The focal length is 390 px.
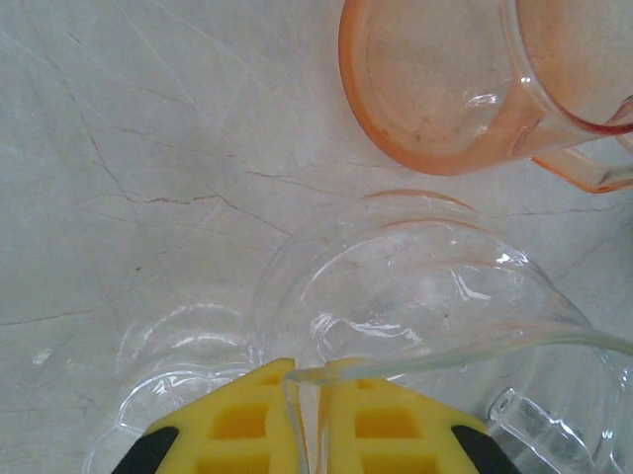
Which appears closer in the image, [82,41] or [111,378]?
[82,41]

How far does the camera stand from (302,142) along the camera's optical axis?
0.17 meters

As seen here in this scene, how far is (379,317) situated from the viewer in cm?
20.0

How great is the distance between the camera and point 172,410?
0.18m

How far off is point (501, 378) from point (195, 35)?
0.787ft

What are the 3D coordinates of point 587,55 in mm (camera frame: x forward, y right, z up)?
(202, 146, 96)

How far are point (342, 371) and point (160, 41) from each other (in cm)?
13.8

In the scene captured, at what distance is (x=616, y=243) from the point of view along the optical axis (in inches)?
9.23

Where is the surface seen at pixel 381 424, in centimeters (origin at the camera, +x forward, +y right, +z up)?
(7.1, 1.3, -3.4)

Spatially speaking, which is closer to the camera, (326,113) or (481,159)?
(326,113)

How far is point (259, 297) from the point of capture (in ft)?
0.59

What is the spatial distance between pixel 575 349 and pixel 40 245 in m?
0.29

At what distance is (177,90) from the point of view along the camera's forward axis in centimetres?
15.2

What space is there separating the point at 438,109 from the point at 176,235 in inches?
5.28

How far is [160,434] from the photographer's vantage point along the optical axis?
6.0 cm

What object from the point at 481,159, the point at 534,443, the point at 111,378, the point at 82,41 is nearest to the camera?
the point at 82,41

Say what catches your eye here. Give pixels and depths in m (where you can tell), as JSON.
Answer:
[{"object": "orange dripper", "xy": [445, 88], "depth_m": 0.184}, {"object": "clear glass dripper", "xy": [415, 286]}]

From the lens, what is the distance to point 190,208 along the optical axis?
16.3 centimetres
